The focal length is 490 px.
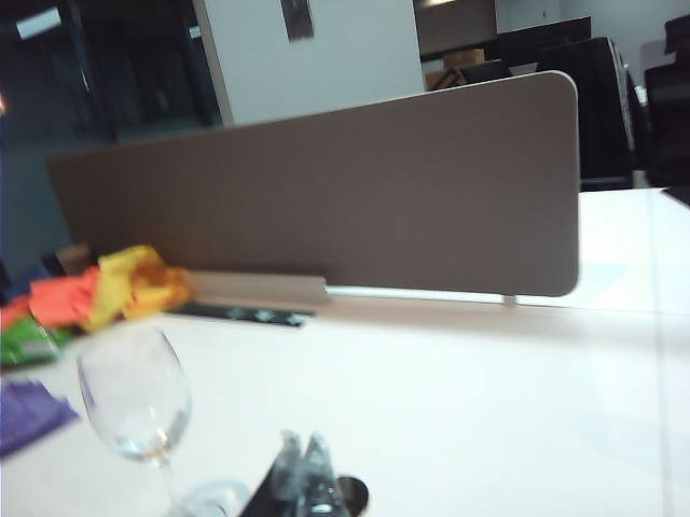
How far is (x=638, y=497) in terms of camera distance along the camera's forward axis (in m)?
0.41

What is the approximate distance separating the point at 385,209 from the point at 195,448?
17.65 inches

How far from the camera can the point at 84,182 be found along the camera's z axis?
112.5 centimetres

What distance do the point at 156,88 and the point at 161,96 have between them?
0.05 metres

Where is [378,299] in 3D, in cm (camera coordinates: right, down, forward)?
(5.0, 7.8, 88.3)

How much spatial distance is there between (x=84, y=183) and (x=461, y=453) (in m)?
1.03

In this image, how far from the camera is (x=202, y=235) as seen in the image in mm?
1019

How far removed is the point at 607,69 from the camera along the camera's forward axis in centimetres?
223.9

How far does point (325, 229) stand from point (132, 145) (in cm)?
46.3

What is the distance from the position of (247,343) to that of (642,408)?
21.88 inches

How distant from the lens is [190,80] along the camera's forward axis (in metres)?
3.01

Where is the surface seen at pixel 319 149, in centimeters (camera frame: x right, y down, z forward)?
(-5.3, -18.0, 81.9)

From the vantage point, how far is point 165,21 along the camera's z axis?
9.523 ft

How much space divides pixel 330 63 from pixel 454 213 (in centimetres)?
185.7

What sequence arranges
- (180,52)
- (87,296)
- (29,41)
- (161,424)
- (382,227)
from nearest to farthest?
(161,424) < (382,227) < (87,296) < (29,41) < (180,52)

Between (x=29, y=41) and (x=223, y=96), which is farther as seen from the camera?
(x=29, y=41)

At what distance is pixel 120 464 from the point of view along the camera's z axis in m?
0.56

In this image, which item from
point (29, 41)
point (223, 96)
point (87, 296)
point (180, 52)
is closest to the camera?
point (87, 296)

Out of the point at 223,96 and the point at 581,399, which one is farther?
the point at 223,96

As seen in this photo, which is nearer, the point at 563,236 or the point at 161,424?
the point at 161,424

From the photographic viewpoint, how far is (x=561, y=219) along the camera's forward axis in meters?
0.69

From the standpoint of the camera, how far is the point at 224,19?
2239 mm

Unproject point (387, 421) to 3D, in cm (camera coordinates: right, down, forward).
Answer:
(4.1, 18.8, 55.9)
